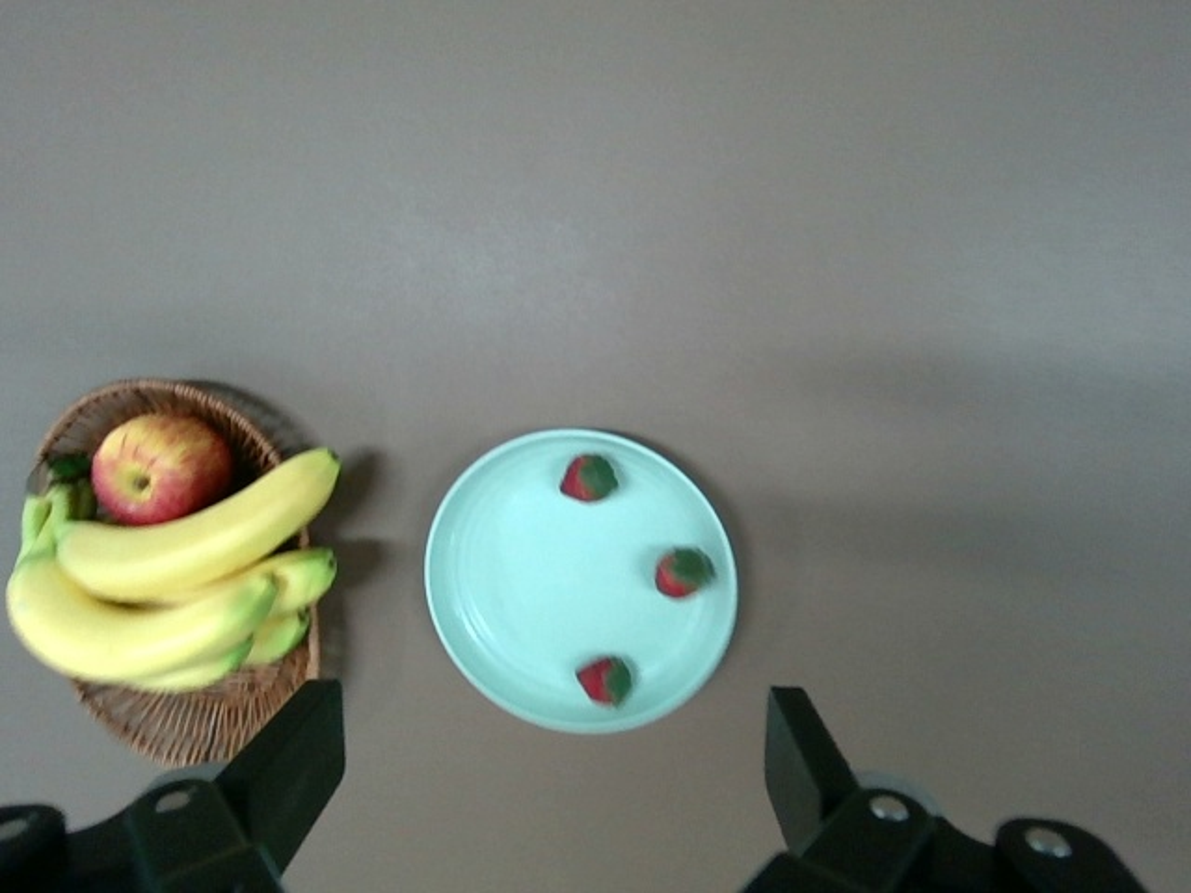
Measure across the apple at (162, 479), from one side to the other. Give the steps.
True span ~ 6.7 cm
Edges: (162, 413), (162, 523)
Span in pixels = 523 - 413 = 110 px
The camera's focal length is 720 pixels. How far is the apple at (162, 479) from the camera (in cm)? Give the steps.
Depth = focal length * true span / span in pixels = 720 * 6.7 / 110 = 43.9 cm
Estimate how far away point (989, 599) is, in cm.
44.1
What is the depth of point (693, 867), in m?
0.505
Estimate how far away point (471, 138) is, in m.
0.436
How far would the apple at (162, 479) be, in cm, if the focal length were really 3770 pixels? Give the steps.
Depth = focal length * true span / span in pixels = 3770 * 6.7 / 110 = 229.6 cm
